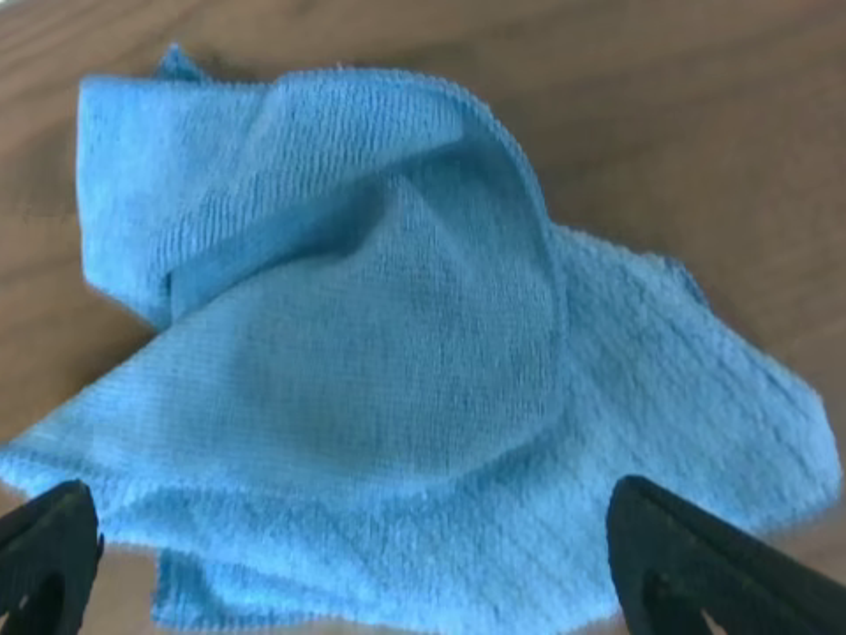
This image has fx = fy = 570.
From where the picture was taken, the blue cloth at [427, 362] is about 13.7 cm away.
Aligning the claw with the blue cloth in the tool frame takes 2.0 cm right and 0.4 cm up.
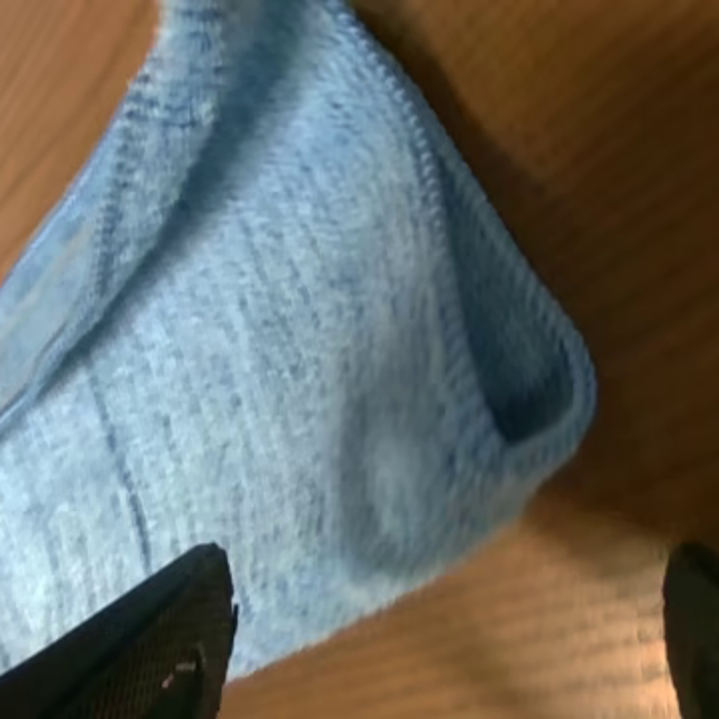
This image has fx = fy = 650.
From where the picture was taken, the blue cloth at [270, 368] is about 13.9 cm away.
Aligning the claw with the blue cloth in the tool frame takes 3.6 cm left and 1.1 cm up.
